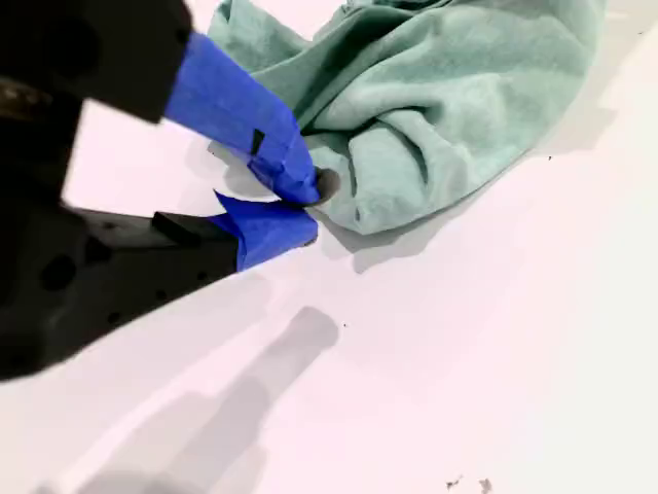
> Estimate, in the real 3D scene, the distance from the surface at (75,458) to the surface at (477,366). Give it in metres.
0.115 meters
> At what distance from the camera does the surface at (443,326) appear (metres)?
0.116 meters
> Work out how far the surface at (477,366) is from the camera's viewpoint. Give it in metres.
0.107 meters
> Report the depth value at the surface at (75,458). Give it in metres.
0.114 meters
> Would you say the surface at (490,242) is behind the surface at (558,346), depth-wise, from the camera's view?
yes
> What's the distance from my viewpoint to the surface at (571,258) (metres)?
0.121 meters
> Give the depth of the surface at (328,418) relative to the camera. Give it in metres.
0.107 meters
> how far away is the surface at (558,346) from the surface at (571,258)
Give it in metres.
0.031 meters
